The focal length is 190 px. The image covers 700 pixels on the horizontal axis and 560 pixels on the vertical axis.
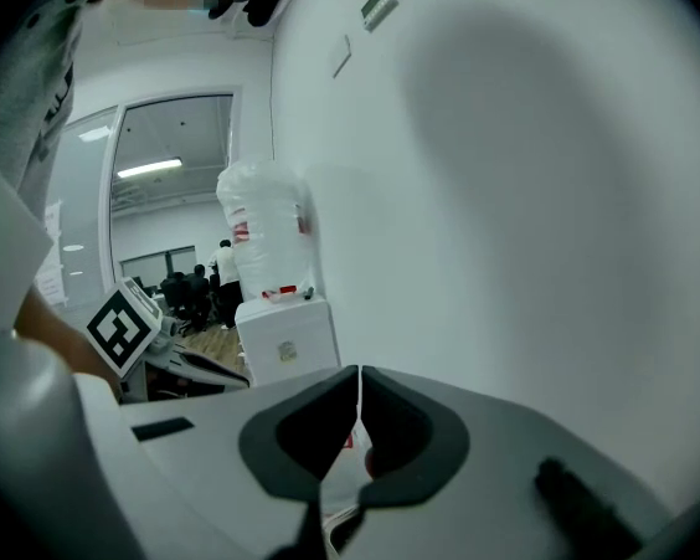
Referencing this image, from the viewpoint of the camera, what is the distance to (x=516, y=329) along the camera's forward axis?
15.0 centimetres

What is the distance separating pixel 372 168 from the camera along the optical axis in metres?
0.29

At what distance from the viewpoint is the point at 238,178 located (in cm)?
46.5

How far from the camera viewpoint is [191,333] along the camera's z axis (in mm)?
2719

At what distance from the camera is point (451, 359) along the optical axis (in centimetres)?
23.2

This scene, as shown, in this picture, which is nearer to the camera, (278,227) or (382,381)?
(382,381)

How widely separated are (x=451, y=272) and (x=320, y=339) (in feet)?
1.61

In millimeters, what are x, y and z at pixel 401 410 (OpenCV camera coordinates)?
(22, 56, 70)

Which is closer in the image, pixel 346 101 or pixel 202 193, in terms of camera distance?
pixel 346 101

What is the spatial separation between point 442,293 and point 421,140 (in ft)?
0.67

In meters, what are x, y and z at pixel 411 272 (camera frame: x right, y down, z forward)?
(0.092, -0.011, 0.272)

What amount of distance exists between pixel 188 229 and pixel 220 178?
4.56 metres

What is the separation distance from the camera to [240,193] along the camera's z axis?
1.589 feet

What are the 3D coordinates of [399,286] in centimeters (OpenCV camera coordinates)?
(8.1, 1.0, 30.3)

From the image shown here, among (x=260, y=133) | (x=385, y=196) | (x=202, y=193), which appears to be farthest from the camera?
(x=202, y=193)

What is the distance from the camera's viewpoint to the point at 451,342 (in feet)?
0.75

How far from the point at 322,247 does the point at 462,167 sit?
0.46 metres

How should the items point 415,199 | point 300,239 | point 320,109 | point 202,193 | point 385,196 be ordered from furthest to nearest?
1. point 202,193
2. point 300,239
3. point 320,109
4. point 385,196
5. point 415,199

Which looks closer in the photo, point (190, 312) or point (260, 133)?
point (260, 133)

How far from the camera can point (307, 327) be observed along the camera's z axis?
1.887 feet

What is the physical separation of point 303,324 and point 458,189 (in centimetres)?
53.0

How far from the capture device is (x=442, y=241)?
0.21 m

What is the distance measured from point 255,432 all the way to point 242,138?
1600 mm
